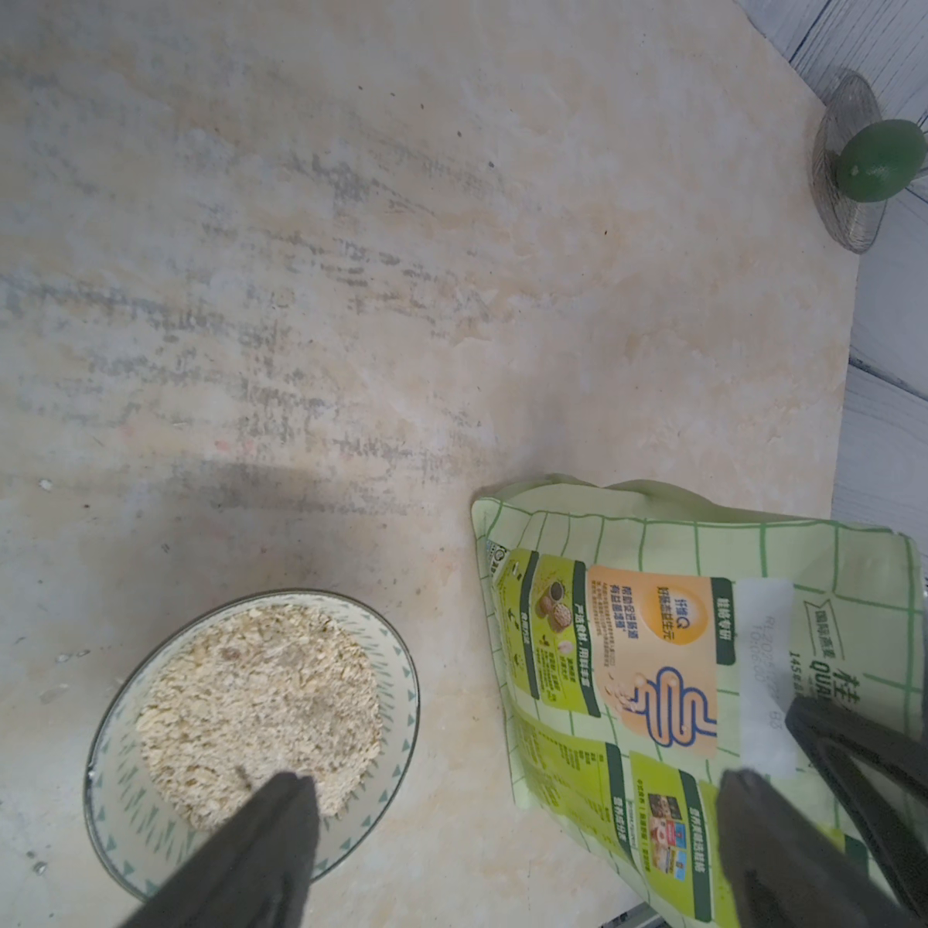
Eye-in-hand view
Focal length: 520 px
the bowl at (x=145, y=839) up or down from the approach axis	down
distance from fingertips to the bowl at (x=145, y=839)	168 millimetres
